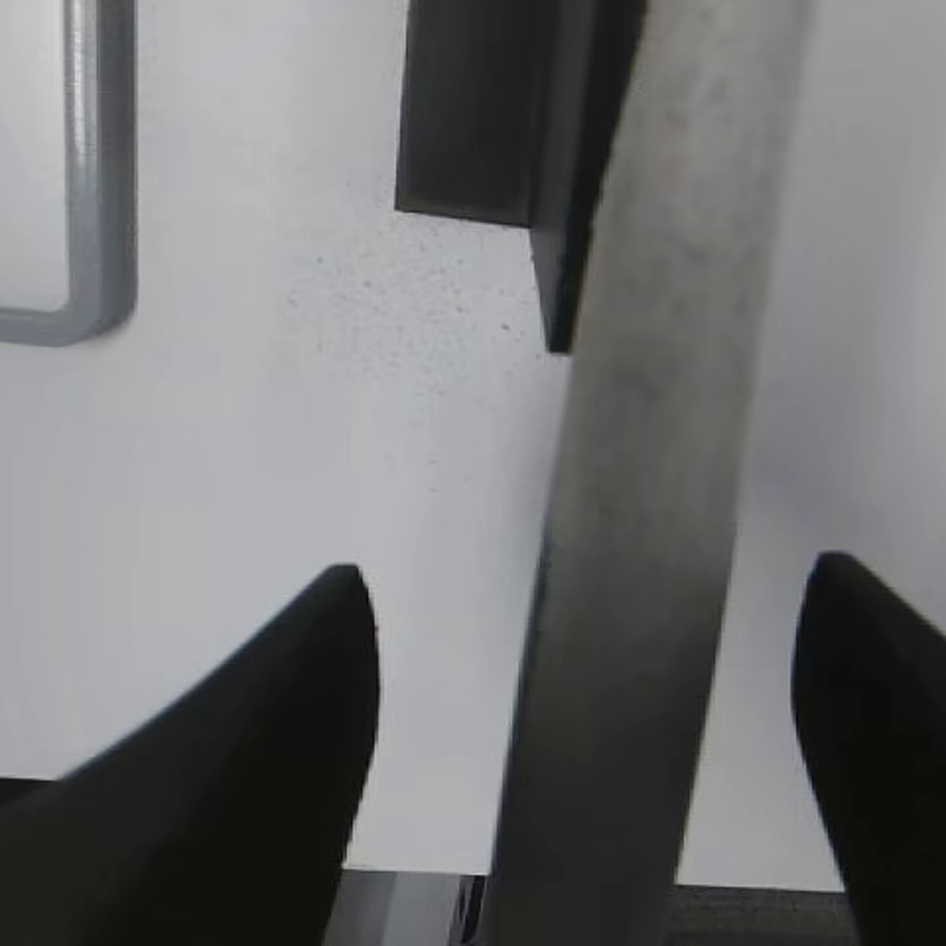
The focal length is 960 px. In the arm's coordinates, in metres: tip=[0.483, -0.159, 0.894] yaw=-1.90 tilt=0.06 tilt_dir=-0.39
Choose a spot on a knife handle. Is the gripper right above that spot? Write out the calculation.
Knife handle: at (649, 473)
Where the gripper would land: (593, 640)
Error right in the picture ≈ 0.004 m
Error up in the picture ≈ 0.034 m
Picture right, in the arm's axes = (cos(yaw), sin(yaw)) = (cos(-1.90), sin(-1.90)) = (-0.323, -0.946)
Picture up, in the arm's axes = (-sin(yaw), cos(yaw)) = (0.946, -0.323)
Move = error right × picture right + error up × picture up = 0.004 × (-0.323, -0.946) + 0.034 × (0.946, -0.323) = (0.031, -0.015) m
New position = tip + move = (0.483, -0.159) + (0.031, -0.015) = (0.514, -0.174) m
Length of the move = √(0.031² + (-0.015)²) = 0.034 m
Lined up (within 0.02 m)? 0.034 ≥ 0.02, so no
